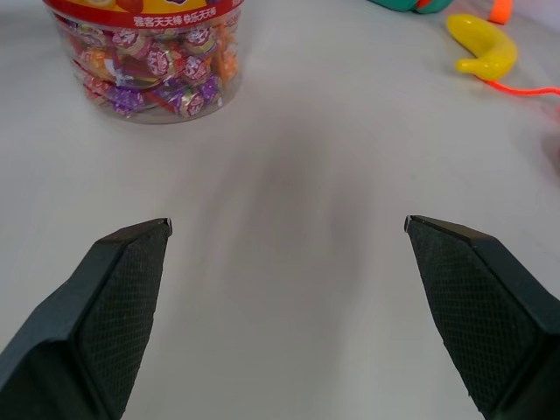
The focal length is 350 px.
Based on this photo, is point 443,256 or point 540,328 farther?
point 443,256

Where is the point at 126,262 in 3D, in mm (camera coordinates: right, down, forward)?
(-31, 12, 72)

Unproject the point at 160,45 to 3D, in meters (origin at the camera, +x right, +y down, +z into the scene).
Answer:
(-0.077, -0.107, 0.232)

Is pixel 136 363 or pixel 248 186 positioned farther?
pixel 248 186

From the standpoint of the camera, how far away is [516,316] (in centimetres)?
6.0

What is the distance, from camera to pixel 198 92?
10.50 inches

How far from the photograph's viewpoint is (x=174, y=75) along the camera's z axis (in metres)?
0.251

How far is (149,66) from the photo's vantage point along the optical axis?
0.795ft

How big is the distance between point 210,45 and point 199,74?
2.3cm

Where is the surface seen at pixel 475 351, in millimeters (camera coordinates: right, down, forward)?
(41, 30, 70)

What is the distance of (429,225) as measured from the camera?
93mm

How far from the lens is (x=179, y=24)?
22.3 centimetres

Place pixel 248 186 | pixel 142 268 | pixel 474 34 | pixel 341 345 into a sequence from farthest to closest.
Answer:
pixel 474 34 > pixel 248 186 > pixel 341 345 > pixel 142 268

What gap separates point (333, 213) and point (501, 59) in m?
0.284

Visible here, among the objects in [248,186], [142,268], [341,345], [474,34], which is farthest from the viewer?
[474,34]

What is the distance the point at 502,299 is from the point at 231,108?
11.13 inches

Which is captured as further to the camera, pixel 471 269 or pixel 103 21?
pixel 103 21

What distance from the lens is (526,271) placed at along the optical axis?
67mm

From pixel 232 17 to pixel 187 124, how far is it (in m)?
0.094

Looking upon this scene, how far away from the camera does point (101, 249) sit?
7.3 centimetres

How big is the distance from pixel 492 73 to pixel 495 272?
0.384m

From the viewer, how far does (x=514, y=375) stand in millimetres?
61

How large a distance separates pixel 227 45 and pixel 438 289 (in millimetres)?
239
